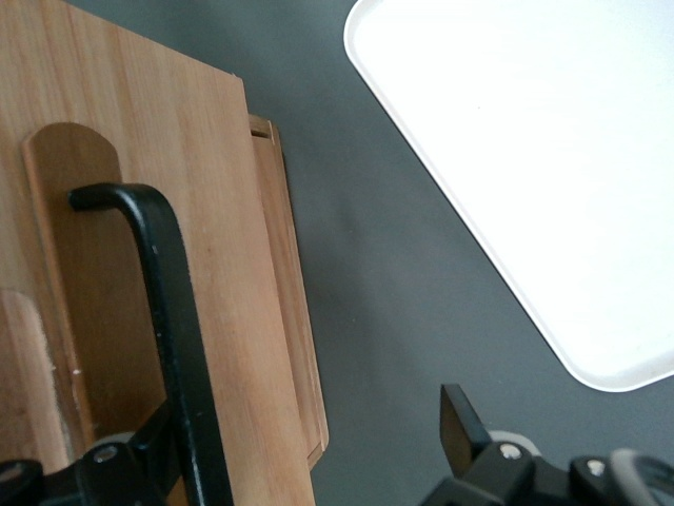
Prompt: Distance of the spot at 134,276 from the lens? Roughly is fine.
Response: 15 cm

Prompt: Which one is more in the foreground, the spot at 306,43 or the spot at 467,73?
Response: the spot at 467,73

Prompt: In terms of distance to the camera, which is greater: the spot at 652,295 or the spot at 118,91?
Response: the spot at 652,295

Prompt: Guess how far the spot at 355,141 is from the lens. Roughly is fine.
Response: 38 cm

